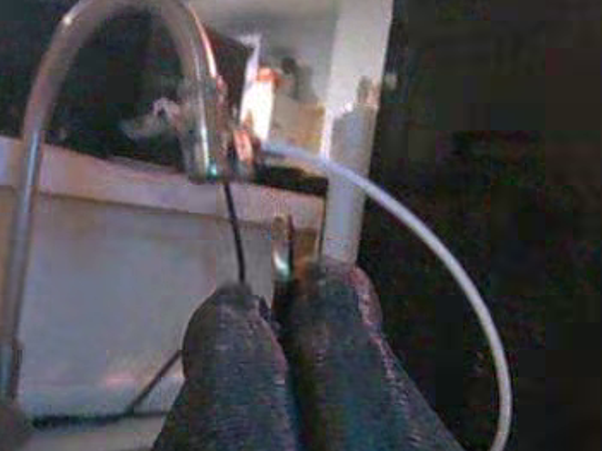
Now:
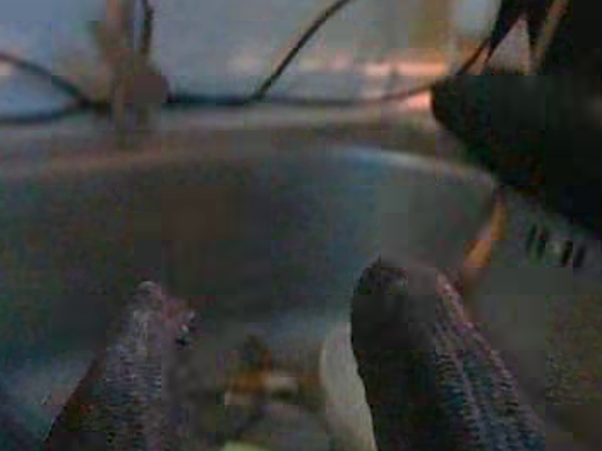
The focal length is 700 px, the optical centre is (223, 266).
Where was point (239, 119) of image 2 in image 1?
[108, 439]
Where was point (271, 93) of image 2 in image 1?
[142, 408]
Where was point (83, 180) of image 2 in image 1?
out of view
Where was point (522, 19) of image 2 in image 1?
hidden
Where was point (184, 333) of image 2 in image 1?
on the gripper
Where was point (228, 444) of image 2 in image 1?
out of view
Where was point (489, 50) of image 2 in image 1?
hidden
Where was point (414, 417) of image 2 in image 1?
on the gripper
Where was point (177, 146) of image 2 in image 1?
out of view
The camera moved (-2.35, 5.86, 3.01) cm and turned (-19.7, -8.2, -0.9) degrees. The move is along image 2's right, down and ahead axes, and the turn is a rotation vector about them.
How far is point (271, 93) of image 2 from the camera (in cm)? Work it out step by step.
Match in image 1: (142, 408)
Lens distortion: small
Without the rotation = (142, 408) rotated by (19.7, 8.2, 0.9) degrees = (244, 164)
Parallax in y = 164 - 93 = 71 px
Pixels from centre = 164 - 266 = -102 px
Depth = (focal length × move down - pixels from centre × move ahead) / parallax = (700 × 5.86 - (-102) × 3.01) / 71 = (4102 - (-307.02)) / 71 = 4409.02 / 71 = 62.1 cm
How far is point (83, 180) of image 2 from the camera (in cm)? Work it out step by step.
Match in image 1: out of view, so can't triangulate
Estimated depth ≈ 44.7 cm
